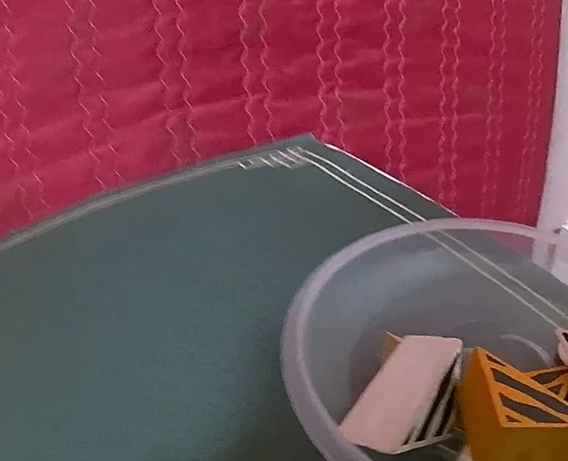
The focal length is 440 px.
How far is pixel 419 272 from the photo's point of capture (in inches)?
10.57

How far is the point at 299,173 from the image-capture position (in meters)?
0.487

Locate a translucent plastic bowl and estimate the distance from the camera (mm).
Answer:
[312,419], 159 mm

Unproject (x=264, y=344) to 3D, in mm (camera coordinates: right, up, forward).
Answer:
(-12, -65, 249)

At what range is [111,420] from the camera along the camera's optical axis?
0.210m

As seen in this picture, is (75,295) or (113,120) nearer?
(75,295)

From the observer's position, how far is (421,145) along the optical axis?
0.664 meters

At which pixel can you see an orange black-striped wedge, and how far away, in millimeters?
(523, 434), 122 millimeters

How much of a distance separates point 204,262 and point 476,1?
0.588 m

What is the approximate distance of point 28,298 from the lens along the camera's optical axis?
33.7cm

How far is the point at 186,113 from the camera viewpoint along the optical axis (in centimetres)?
53.1

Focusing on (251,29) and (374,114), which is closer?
(251,29)

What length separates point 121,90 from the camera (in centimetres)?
48.9

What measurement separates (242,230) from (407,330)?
18.7 centimetres

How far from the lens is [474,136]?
2.281ft

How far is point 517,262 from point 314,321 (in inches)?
6.35

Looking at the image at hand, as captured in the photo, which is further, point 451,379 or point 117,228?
point 117,228

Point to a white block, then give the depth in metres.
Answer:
(398, 398), 0.161 metres

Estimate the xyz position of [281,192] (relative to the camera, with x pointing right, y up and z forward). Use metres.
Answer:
(-0.003, 0.038, 0.443)

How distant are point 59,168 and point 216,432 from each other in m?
0.419

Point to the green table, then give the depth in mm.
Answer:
(87, 355), 261 mm
